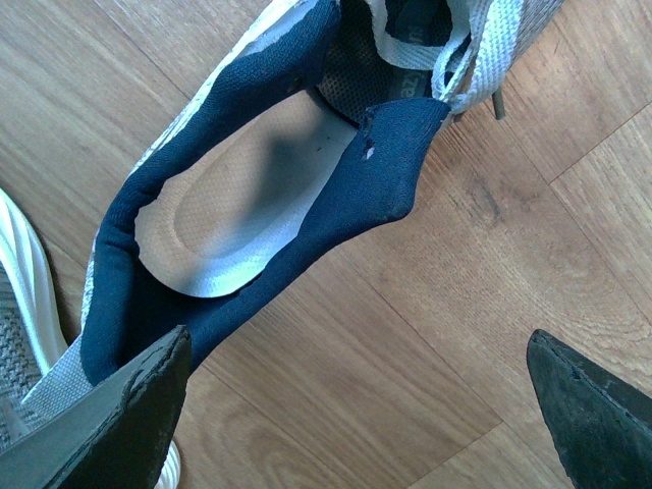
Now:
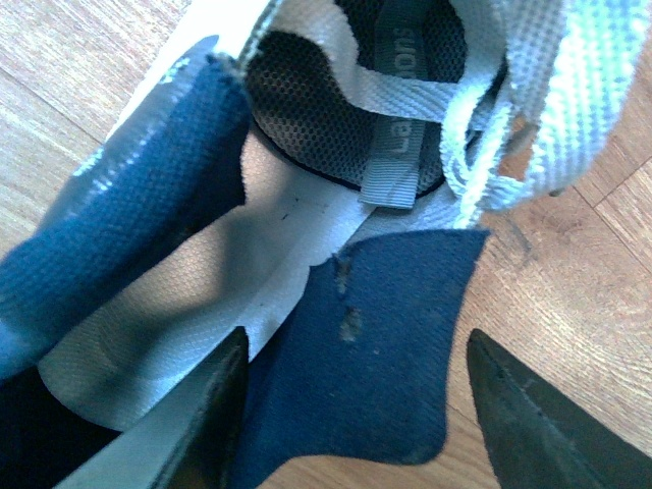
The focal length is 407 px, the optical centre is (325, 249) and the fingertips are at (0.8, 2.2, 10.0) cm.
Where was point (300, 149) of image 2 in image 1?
[336, 97]
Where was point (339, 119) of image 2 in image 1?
[369, 78]
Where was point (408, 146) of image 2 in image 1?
[414, 94]
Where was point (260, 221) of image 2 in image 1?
[299, 150]
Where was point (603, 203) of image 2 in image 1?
[556, 181]
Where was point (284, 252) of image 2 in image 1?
[315, 175]
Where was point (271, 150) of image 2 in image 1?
[315, 99]
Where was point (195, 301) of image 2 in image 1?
[241, 203]
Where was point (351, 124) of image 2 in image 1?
[376, 83]
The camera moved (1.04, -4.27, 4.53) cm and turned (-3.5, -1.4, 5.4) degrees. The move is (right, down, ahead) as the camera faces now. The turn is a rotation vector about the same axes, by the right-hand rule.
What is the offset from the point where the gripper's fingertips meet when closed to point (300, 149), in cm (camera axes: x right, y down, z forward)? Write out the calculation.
Match in image 1: (336, 97)
Lens distortion: small
Corrected for the turn = (336, 97) rotated by (3.5, 1.4, -5.4) degrees = (330, 67)
Disparity in y = 67 - 149 = -82 px
Pixels from centre = 67 - 249 = -182 px
Depth = (focal length * move down - pixels from centre * move ahead) / disparity = (407 * (-4.27) - (-182) * 4.53) / (-82) = (-1737.89 - (-824.46)) / (-82) = -913.43 / (-82) = 11.1 cm
Right of the camera = (x - centre x) * depth / focal length = (300 - 325) * 11.1 / 407 = -0.7 cm
Down from the camera = (y - centre y) * depth / focal length = (149 - 249) * 11.1 / 407 = -2.7 cm
Offset = (right, down, depth) - fingertips = (-0.7, -2.7, 11.1) - (0.8, 2.2, 10.0) = (-1.5, -4.9, 1.1) cm
Between the fingers? no
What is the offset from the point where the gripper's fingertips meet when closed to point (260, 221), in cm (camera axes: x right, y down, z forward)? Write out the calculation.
Match in image 1: (299, 150)
Lens distortion: small
Corrected for the turn = (299, 150) rotated by (3.5, 1.4, -5.4) degrees = (298, 126)
Disparity in y = 126 - 221 = -95 px
Pixels from centre = 126 - 249 = -123 px
Depth = (focal length * move down - pixels from centre * move ahead) / disparity = (407 * (-4.27) - (-123) * 4.53) / (-95) = (-1737.89 - (-557.19)) / (-95) = -1180.7 / (-95) = 12.4 cm
Right of the camera = (x - centre x) * depth / focal length = (260 - 325) * 12.4 / 407 = -2.0 cm
Down from the camera = (y - centre y) * depth / focal length = (221 - 249) * 12.4 / 407 = -0.9 cm
Offset = (right, down, depth) - fingertips = (-2.0, -0.9, 12.4) - (0.8, 2.2, 10.0) = (-2.8, -3.1, 2.4) cm
Between the fingers? no
